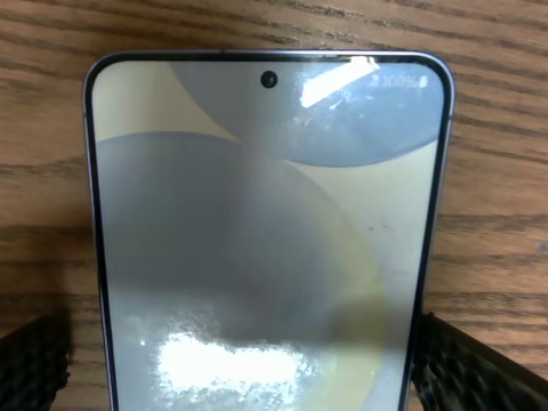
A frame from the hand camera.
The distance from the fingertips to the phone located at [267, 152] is 5 cm.
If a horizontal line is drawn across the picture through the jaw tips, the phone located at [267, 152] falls above it.
